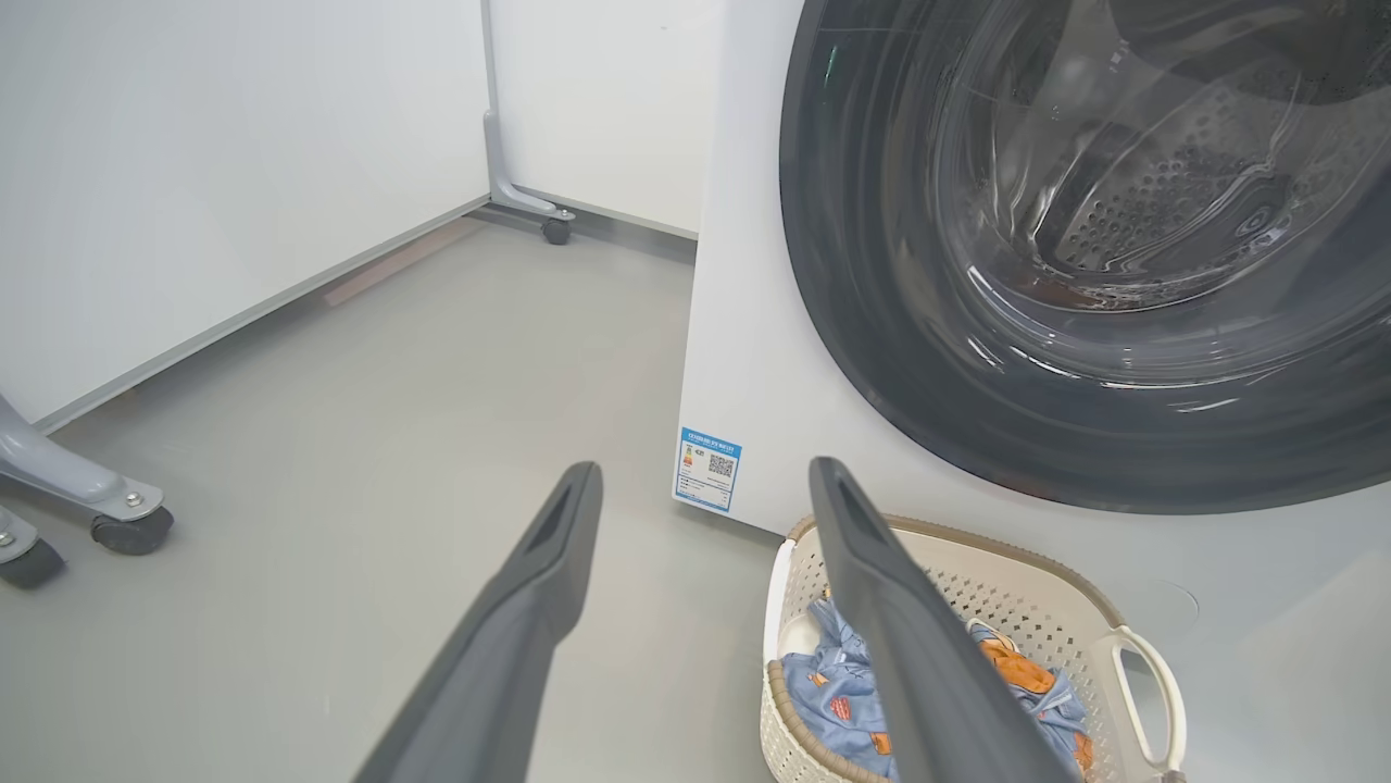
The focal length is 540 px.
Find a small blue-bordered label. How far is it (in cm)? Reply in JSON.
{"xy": [709, 469], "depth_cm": 52.9}
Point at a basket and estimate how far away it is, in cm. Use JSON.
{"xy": [1023, 610], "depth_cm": 45.9}
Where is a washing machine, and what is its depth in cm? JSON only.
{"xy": [739, 271], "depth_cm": 39.1}
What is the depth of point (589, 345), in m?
0.859
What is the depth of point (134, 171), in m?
0.554
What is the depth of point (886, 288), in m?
0.372
